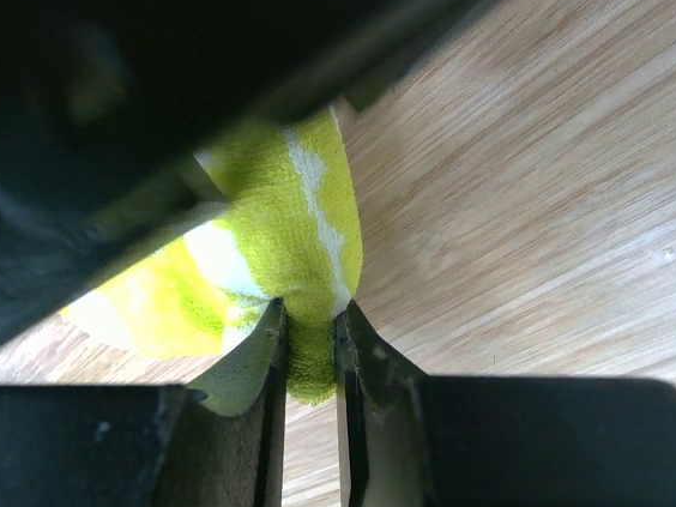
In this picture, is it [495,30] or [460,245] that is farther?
[460,245]

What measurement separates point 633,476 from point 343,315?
0.097 metres

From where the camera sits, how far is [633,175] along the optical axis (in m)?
0.113

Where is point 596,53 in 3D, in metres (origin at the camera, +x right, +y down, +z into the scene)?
(0.059, -0.046, 0.107)

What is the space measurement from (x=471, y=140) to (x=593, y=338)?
0.064 meters

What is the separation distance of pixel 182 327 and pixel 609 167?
135 millimetres

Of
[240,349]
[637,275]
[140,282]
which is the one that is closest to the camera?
[240,349]

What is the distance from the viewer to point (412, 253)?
0.465ft

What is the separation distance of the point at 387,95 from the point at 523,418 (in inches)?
4.37

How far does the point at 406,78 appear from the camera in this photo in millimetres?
125

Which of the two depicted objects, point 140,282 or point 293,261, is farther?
point 140,282

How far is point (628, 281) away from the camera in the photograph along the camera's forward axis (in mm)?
121

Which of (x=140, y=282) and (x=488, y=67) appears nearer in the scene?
(x=488, y=67)

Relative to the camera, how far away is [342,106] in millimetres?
133

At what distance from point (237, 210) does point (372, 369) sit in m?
0.054

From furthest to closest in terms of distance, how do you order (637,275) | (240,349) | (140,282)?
(140,282)
(637,275)
(240,349)

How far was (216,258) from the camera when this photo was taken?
0.127m

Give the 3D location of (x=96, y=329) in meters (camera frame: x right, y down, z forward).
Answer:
(-0.093, 0.029, 0.179)

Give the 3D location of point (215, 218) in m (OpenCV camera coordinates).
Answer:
(-0.032, -0.009, 0.121)

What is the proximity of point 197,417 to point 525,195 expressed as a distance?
0.354 feet

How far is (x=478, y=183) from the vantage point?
12.7 cm

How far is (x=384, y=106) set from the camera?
5.12 inches

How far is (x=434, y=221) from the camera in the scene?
13.6 cm
